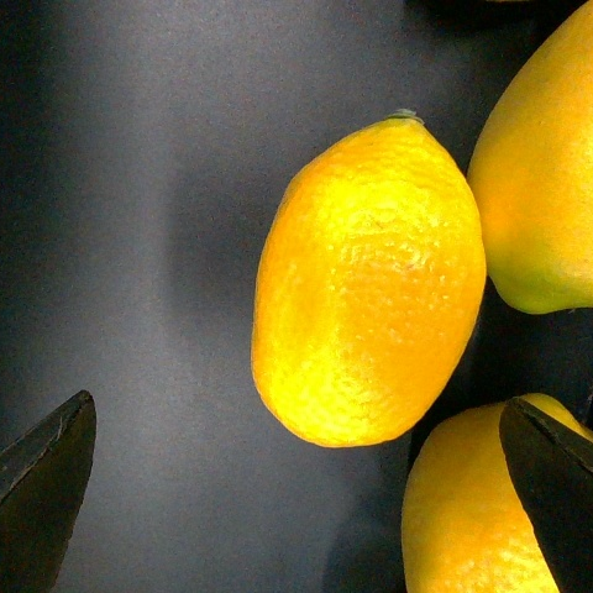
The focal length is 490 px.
> How far are the tips of the gripper jaws from the mango?
8 centimeters
> left or right of the gripper, the lemon?
Right
> Would a 3.2 centimeters advance of the TCP along its approach vector fall short of the lemon? Reply YES or NO.
NO
